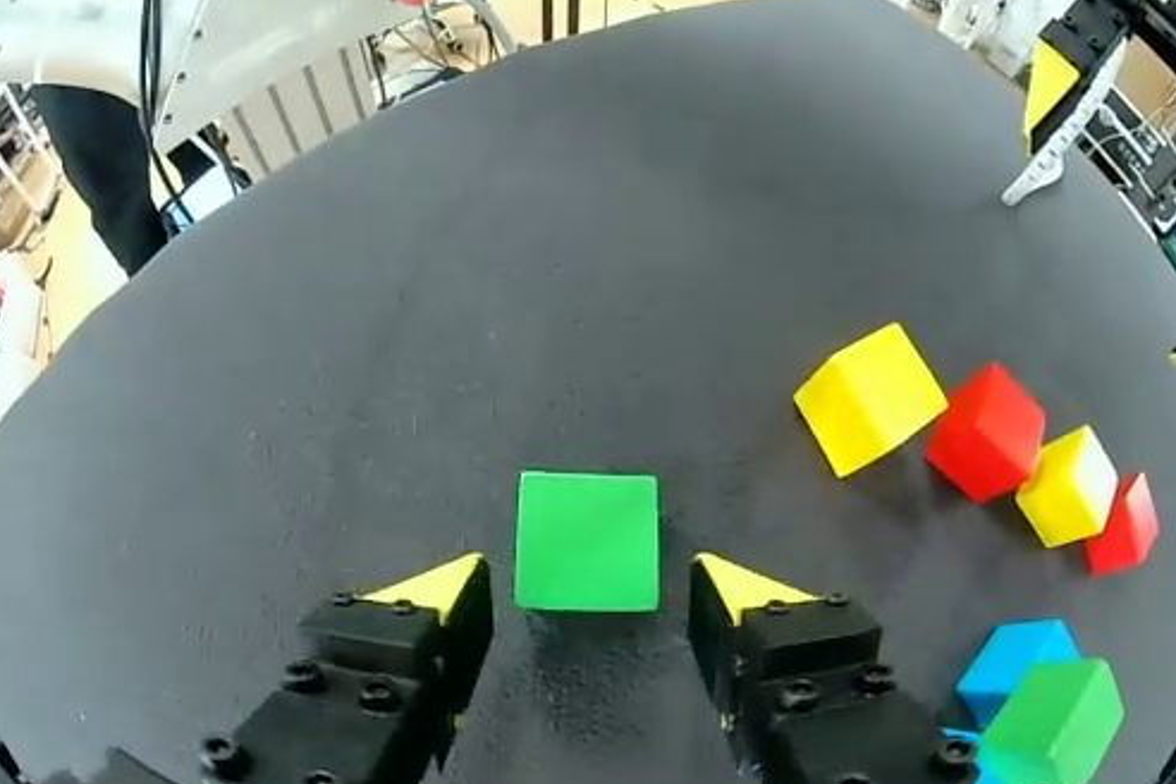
1. The green cube at 589,534 — how wide is it in reality in millimetres? Use a full sentence.
A grasp on the green cube at 589,534 requires a jaw opening of about 29 millimetres.
2. Compute the norm of the vector from the yellow cube at 871,397 to the solid red cube at 988,438. (Unit: millimetres) Use a full sentence.
The distance separating the yellow cube at 871,397 and the solid red cube at 988,438 is roughly 48 millimetres.
